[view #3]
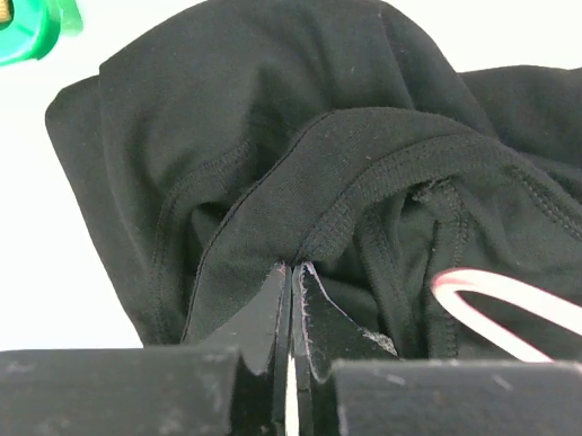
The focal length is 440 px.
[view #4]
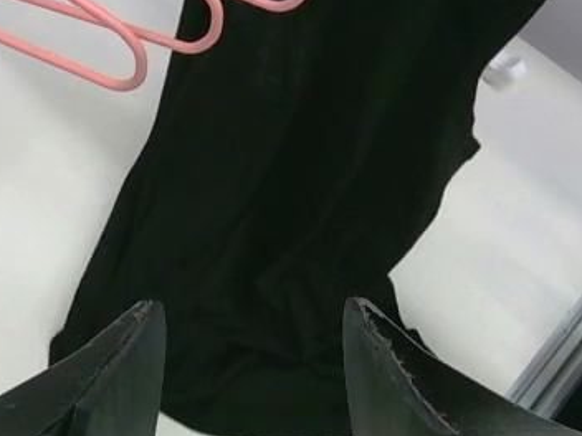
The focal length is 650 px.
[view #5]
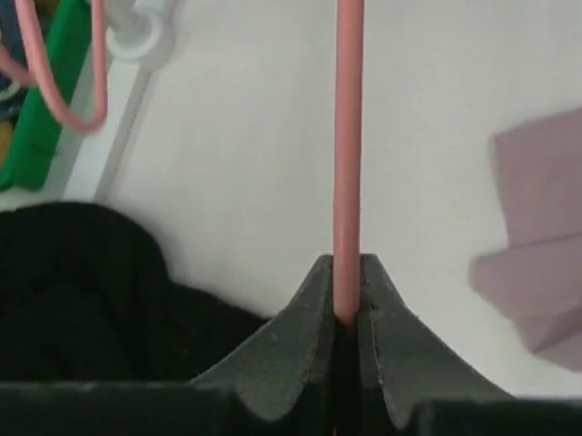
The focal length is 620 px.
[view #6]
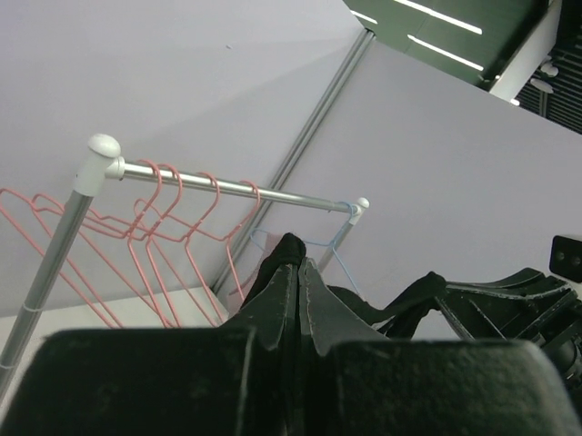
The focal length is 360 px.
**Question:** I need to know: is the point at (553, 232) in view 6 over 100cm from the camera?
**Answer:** No.

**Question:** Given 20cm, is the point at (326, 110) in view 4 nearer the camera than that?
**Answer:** No.

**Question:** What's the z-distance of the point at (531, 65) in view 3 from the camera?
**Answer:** 19.0cm.

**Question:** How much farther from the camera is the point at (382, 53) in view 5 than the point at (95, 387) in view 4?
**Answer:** 45.6cm.

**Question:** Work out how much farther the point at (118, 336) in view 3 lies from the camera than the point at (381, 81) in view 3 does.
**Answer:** 8.7cm.

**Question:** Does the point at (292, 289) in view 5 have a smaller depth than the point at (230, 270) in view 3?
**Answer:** No.

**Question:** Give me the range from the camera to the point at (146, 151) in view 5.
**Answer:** 58.1cm.

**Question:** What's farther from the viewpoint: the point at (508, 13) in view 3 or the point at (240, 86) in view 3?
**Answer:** The point at (508, 13) in view 3.

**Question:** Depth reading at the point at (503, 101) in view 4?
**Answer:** 70.3cm.

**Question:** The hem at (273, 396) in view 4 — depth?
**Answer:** 49.5cm.

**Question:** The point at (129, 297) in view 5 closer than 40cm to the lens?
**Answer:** No.

